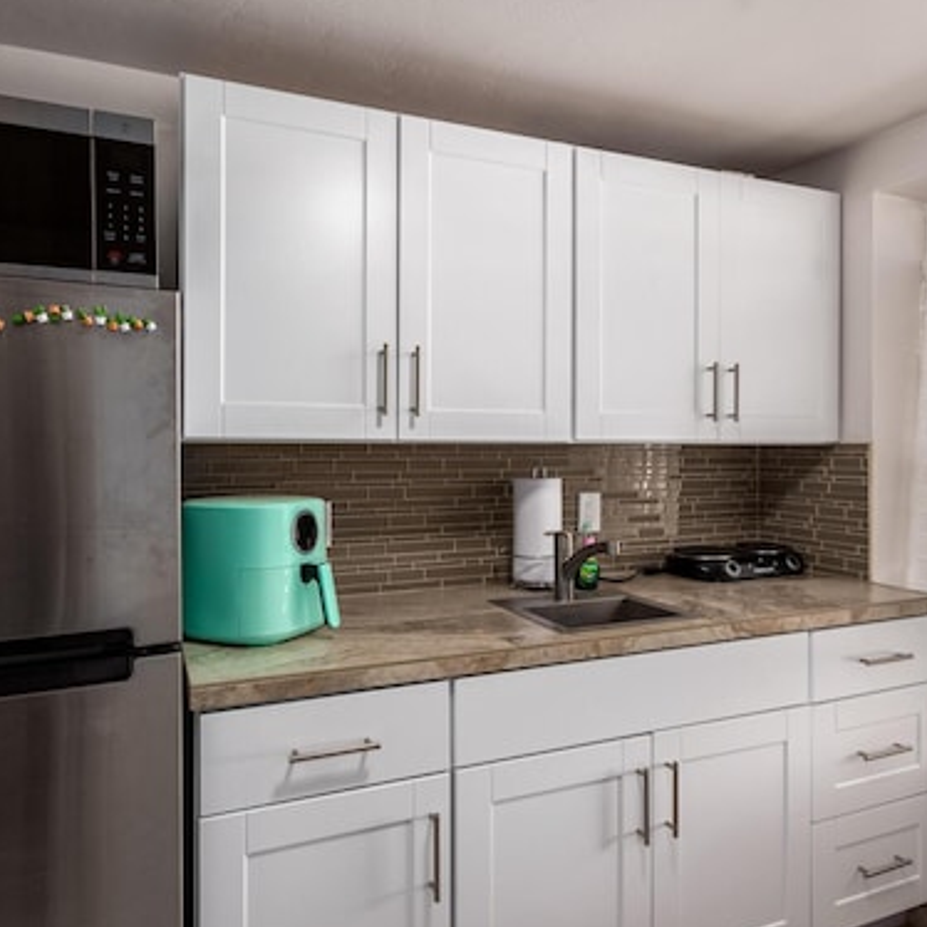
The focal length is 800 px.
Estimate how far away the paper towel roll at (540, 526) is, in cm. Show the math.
Edge pixels: (537, 477), (537, 588)
True size ≈ 33.9 cm
Size in pixels = 588 − 477 = 111 px
Depth = focal length × true size ÷ size in pixels = 800 × 33.9 ÷ 111 = 244.3 cm
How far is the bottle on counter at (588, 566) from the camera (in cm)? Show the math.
Edge pixels: (591, 533), (585, 590)
True size ≈ 17.8 cm
Size in pixels = √((591 − 585)² + (590 − 533)²) = 57 px
Depth = focal length × true size ÷ size in pixels = 800 × 17.8 ÷ 57 = 249.8 cm
